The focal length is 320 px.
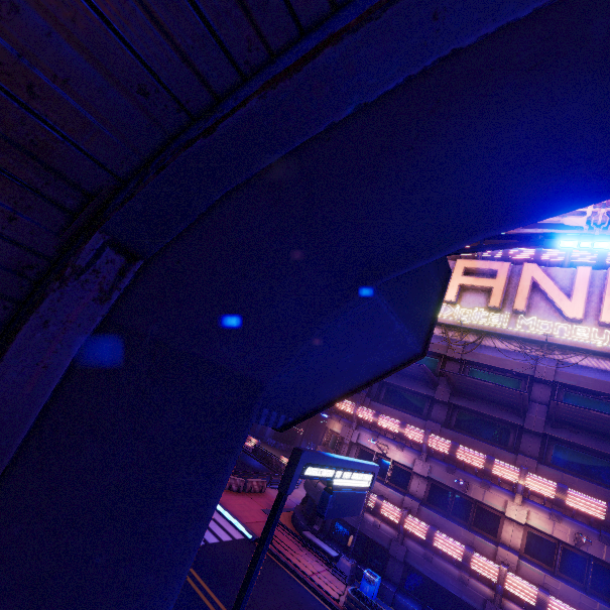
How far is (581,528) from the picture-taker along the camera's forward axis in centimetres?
1531

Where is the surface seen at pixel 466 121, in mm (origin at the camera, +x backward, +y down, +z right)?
(-2661, -1525, 1343)

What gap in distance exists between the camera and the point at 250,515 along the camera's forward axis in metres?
21.7

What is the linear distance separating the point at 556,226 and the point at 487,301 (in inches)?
369

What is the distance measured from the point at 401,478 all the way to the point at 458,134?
2266cm

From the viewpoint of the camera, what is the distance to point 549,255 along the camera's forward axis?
67.8 ft

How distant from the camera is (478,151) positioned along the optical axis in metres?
2.89

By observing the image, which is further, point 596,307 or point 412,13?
point 596,307

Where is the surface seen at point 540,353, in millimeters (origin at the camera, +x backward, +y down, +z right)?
(-19040, 2877, 14063)

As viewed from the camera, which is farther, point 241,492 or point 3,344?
point 241,492

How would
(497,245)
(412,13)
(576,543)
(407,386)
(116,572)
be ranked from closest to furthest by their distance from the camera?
(412,13), (116,572), (497,245), (576,543), (407,386)

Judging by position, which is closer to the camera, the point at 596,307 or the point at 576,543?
the point at 576,543

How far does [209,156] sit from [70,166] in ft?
3.13

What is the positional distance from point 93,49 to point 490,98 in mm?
2726

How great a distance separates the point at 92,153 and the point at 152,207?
1.61 feet

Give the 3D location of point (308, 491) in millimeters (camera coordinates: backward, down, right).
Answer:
(-23366, 13491, 245)

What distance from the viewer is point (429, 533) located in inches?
690

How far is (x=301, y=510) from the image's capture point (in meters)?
24.2

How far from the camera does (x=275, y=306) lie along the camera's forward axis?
3819 mm

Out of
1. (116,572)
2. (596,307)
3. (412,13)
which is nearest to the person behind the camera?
(412,13)

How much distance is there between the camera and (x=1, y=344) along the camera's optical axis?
219cm

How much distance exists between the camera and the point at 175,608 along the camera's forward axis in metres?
11.8

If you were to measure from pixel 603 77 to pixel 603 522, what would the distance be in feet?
67.7
